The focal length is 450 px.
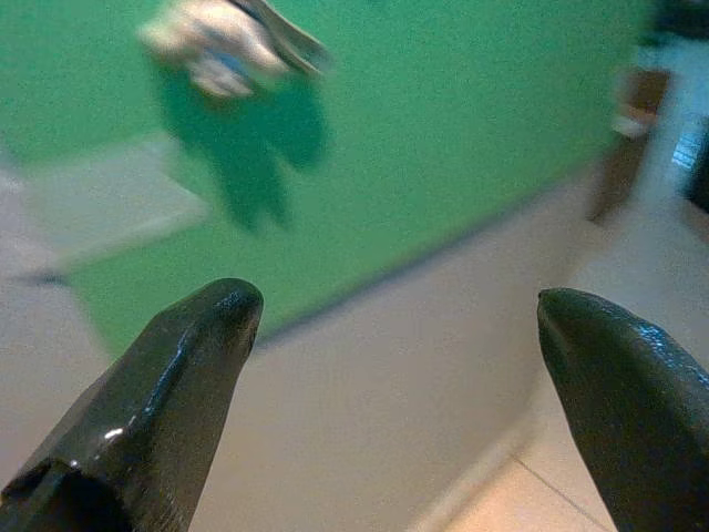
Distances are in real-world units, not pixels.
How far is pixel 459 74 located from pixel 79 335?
10.91 inches

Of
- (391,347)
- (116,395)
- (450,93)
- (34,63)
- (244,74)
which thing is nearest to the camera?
(116,395)

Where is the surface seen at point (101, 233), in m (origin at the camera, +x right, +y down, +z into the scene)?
(-0.120, -0.017, 0.209)

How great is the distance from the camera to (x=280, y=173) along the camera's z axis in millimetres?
253

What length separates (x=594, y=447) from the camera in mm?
81

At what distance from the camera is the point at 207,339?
0.246 feet

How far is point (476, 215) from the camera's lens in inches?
15.98

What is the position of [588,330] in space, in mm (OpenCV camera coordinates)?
(42, 11, 82)

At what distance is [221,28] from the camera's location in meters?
0.196

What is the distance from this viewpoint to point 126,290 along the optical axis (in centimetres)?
22.9

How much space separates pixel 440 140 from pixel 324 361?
0.191 meters

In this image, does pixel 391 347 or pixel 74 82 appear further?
pixel 391 347

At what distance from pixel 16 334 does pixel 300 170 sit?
0.160m

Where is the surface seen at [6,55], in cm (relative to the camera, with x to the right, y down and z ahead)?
(-12.7, -7.7, 16.2)

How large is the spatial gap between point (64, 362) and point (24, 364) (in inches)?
0.65

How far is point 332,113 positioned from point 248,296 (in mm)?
186

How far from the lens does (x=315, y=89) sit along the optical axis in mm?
240

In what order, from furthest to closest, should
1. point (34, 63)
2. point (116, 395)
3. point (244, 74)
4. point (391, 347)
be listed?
1. point (391, 347)
2. point (244, 74)
3. point (34, 63)
4. point (116, 395)

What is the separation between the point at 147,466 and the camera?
0.198ft

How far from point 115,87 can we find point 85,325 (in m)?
0.116

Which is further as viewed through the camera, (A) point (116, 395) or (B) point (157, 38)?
(B) point (157, 38)

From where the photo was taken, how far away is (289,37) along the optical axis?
0.215m

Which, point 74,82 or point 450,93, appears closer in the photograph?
point 74,82
